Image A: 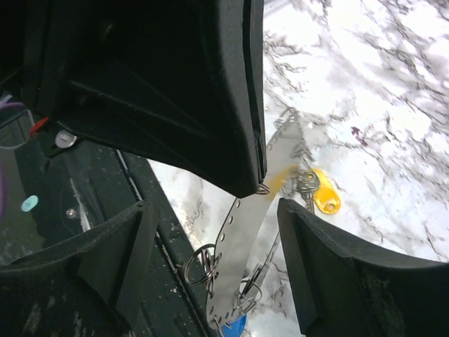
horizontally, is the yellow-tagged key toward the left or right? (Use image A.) right
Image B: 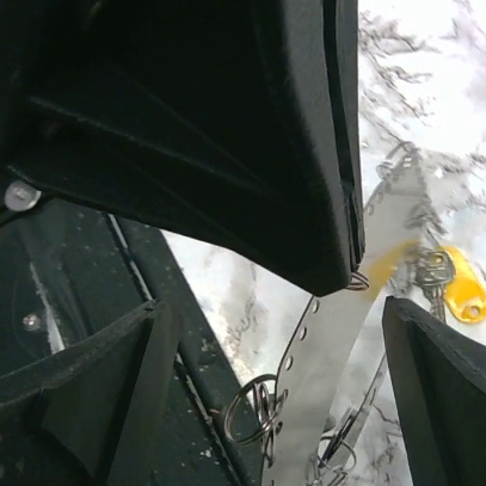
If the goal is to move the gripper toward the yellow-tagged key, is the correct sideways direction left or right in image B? right
